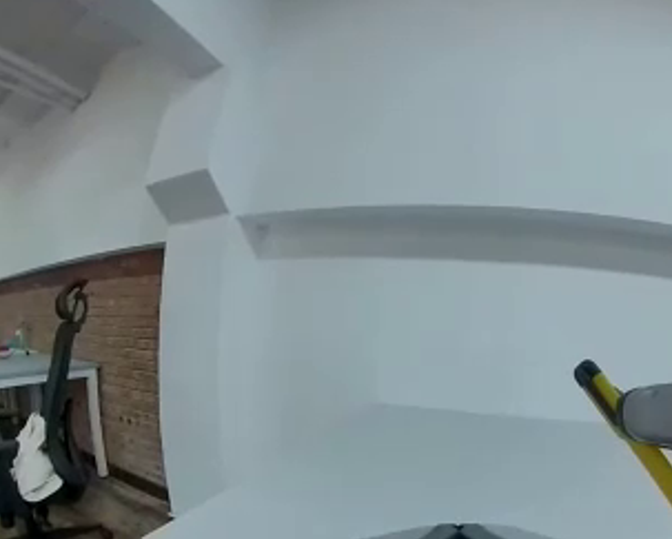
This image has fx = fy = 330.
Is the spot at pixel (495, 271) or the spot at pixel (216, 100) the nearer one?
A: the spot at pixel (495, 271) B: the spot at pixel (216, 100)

A: the spot at pixel (495, 271)

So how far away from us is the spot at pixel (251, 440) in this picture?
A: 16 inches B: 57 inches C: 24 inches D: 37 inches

B: 57 inches

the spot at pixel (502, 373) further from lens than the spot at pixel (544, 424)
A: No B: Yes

B: Yes

